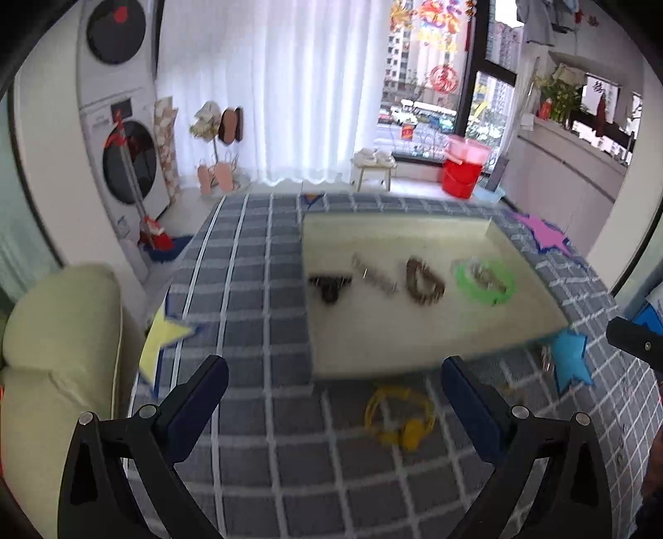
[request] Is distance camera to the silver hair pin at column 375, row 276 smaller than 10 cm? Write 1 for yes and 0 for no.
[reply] 0
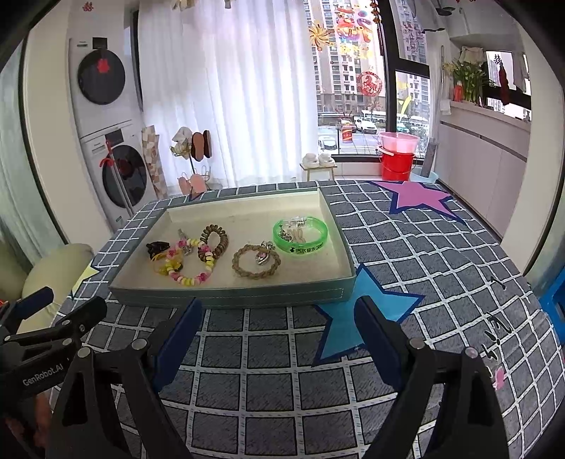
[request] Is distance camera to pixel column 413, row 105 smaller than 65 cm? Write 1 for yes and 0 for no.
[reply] 0
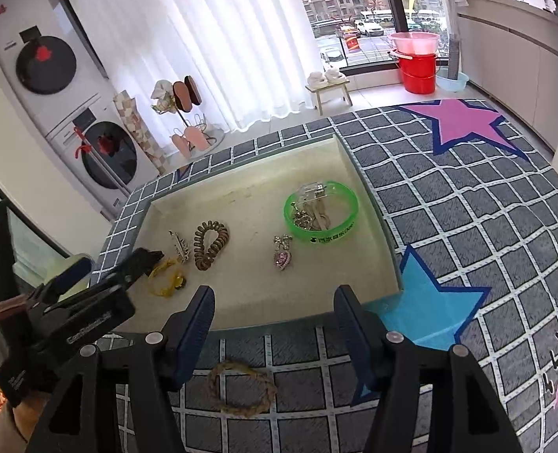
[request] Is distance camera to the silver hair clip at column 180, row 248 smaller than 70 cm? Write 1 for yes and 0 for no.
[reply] 1
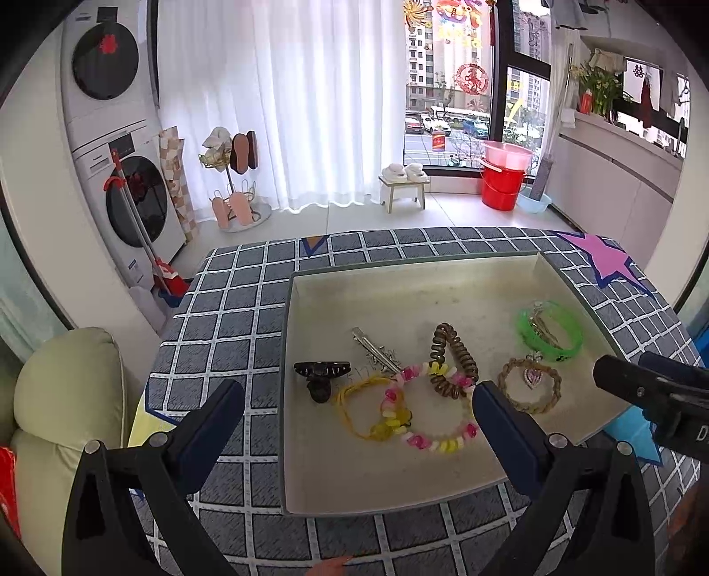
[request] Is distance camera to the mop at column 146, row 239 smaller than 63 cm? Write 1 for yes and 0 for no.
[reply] 0
